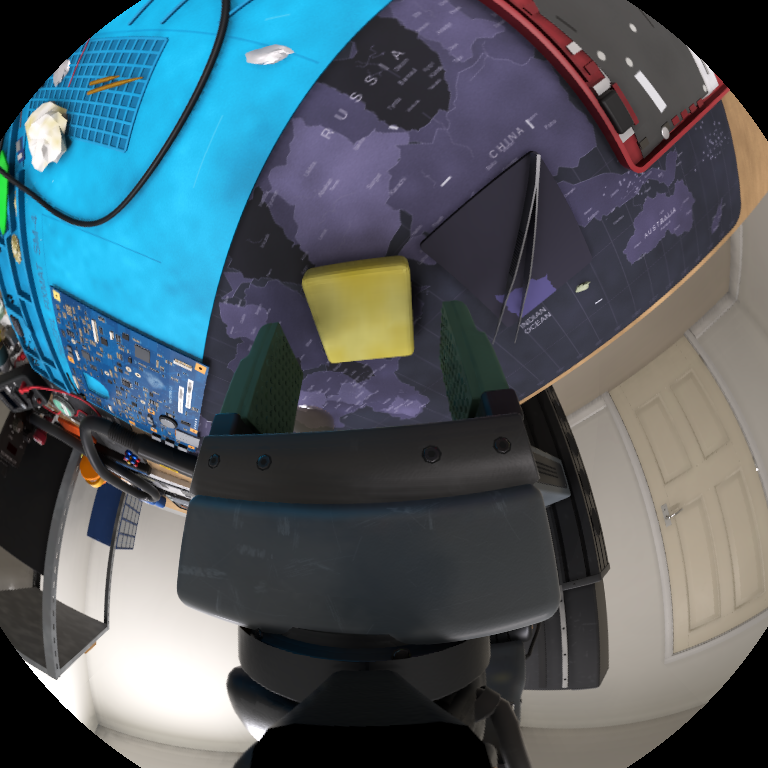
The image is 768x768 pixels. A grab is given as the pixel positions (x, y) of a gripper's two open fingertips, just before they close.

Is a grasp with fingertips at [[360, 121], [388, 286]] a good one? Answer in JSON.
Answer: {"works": false, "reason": "finger_hits_object"}

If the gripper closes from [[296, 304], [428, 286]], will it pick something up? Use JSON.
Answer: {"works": true}

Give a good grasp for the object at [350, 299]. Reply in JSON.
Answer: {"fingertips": [[300, 317], [430, 301]]}

